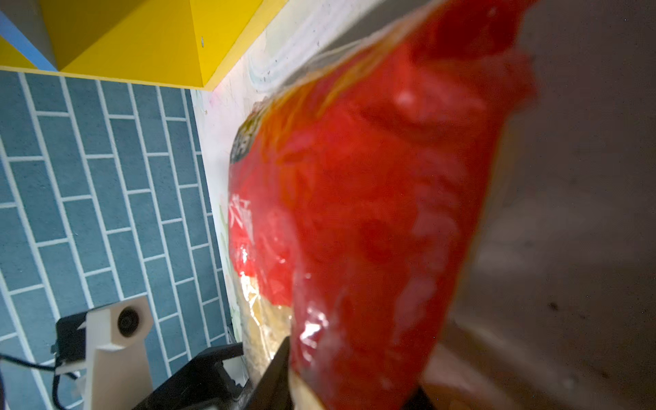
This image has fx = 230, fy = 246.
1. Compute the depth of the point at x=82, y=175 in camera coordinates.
392 mm
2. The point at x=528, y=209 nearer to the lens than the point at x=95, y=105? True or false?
true
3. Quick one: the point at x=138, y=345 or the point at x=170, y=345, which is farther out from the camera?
the point at x=170, y=345
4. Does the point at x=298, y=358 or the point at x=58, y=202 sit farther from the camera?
the point at x=58, y=202
